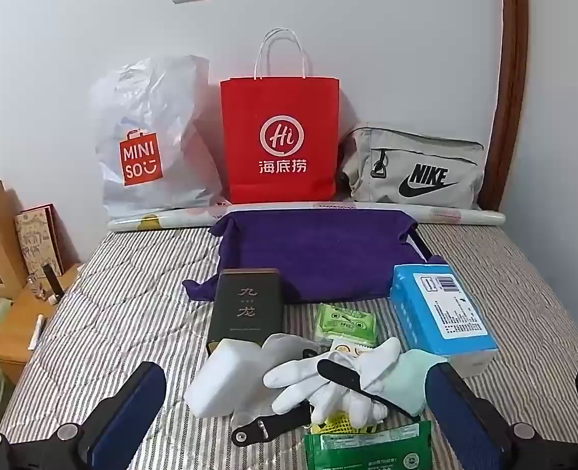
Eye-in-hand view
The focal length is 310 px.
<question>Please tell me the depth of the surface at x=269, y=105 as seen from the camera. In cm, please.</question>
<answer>~56.2 centimetres.</answer>
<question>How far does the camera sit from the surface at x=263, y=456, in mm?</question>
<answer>~238 millimetres.</answer>
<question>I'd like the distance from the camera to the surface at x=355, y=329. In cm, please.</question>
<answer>~34.4 centimetres.</answer>
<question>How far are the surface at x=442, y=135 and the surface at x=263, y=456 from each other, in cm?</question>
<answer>~68.7 centimetres.</answer>
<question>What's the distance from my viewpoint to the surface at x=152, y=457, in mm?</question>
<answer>~226 millimetres.</answer>
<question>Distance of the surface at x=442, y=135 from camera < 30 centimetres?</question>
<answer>No.</answer>
